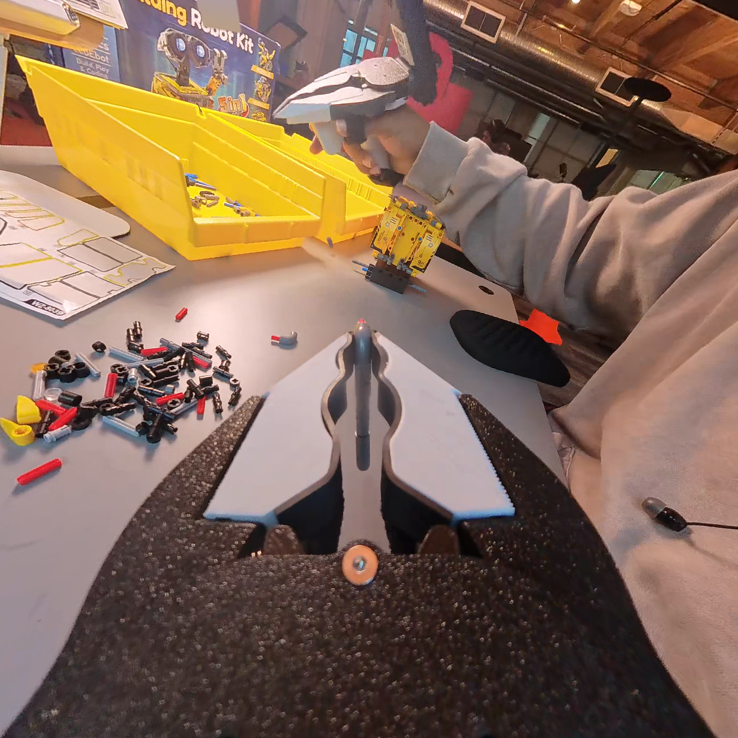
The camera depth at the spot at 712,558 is 0.170 m.
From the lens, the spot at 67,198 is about 0.347 m away.
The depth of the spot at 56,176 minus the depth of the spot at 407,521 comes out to 0.311 m.
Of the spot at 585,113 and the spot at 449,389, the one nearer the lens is the spot at 449,389.
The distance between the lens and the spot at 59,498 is 0.152 m.
